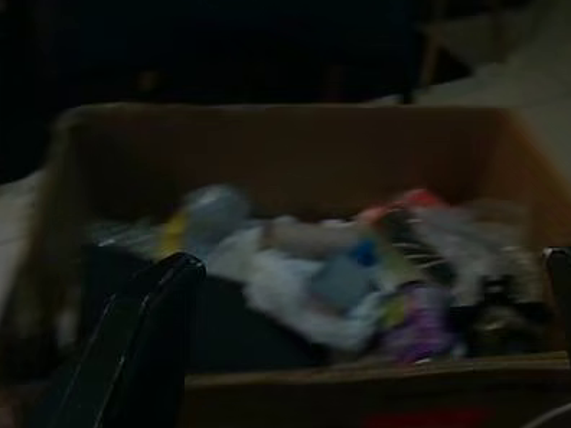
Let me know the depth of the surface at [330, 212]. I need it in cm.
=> roughly 66.2 centimetres
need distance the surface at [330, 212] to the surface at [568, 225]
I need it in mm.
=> roughly 250 millimetres
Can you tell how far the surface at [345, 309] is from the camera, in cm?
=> roughly 50.2 centimetres
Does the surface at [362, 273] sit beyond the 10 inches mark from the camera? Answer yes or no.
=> yes
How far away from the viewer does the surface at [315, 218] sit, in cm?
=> roughly 66.4 centimetres
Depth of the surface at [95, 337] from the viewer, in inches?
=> roughly 3.2 inches
